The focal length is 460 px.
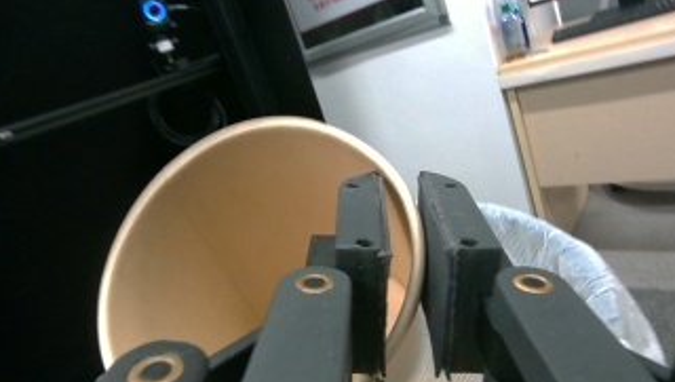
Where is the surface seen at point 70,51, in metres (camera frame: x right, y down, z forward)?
(-0.724, -0.380, 1.269)

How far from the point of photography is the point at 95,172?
1330 millimetres

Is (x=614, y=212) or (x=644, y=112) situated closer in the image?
(x=644, y=112)

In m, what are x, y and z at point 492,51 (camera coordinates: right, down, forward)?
(0.463, -0.415, 1.333)

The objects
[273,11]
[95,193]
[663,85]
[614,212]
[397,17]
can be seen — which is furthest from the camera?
[614,212]

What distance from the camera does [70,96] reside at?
126.3 centimetres

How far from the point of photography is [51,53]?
1.237 metres

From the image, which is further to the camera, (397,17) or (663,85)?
(397,17)

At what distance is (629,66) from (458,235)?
133.9 centimetres

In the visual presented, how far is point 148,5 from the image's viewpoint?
1404 millimetres

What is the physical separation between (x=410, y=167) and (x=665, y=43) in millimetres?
883

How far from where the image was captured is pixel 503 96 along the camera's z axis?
4.505 feet

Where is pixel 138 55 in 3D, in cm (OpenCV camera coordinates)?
(-59.8, -40.8, 139.8)

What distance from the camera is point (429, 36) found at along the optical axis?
1425mm

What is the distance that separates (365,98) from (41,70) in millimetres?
997

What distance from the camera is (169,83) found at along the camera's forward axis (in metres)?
1.440

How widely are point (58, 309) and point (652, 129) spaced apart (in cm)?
167.3

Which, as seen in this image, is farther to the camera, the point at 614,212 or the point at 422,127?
the point at 614,212

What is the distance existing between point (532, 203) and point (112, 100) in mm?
1330

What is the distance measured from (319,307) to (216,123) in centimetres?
160.1

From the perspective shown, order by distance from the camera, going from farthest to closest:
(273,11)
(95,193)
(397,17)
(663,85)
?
(273,11), (397,17), (95,193), (663,85)

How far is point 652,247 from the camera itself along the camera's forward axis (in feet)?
4.790

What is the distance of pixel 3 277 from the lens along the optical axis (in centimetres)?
118.3
